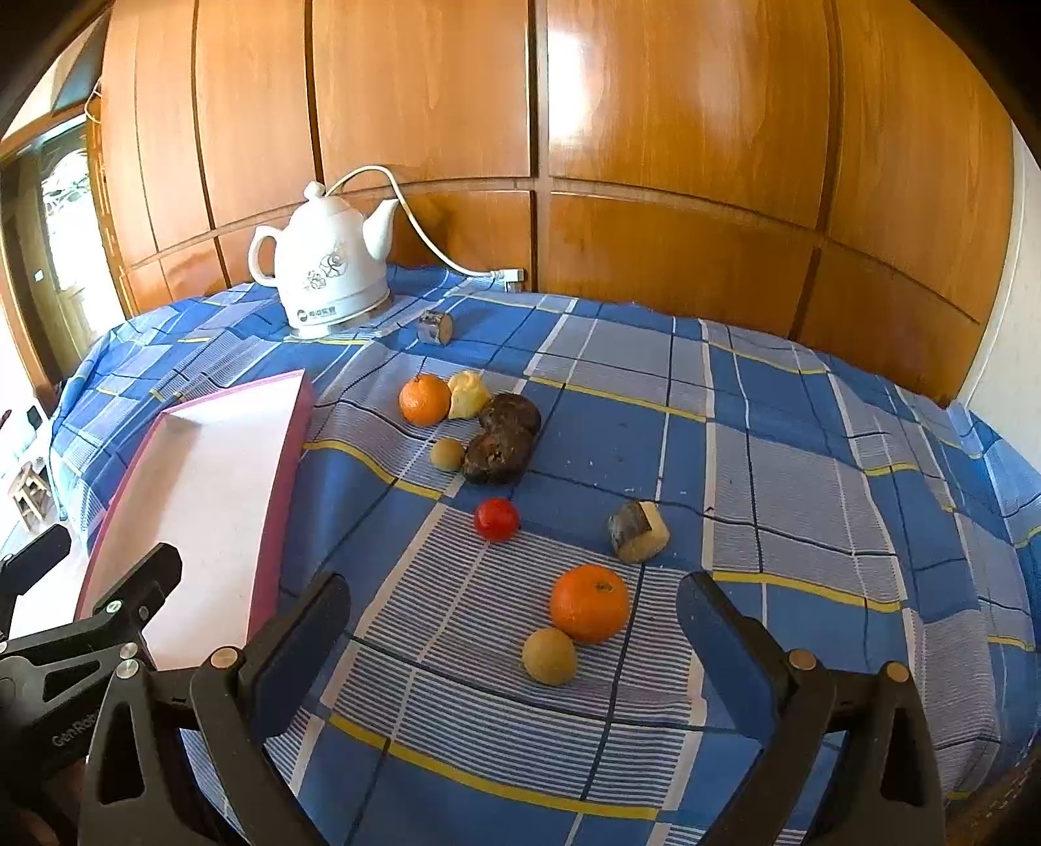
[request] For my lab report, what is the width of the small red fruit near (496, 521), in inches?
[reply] 1.0
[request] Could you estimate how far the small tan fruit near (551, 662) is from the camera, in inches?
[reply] 6.4
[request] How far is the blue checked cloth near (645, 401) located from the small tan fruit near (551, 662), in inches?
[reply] 9.7
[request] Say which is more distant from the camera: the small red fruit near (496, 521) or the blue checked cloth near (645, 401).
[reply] blue checked cloth
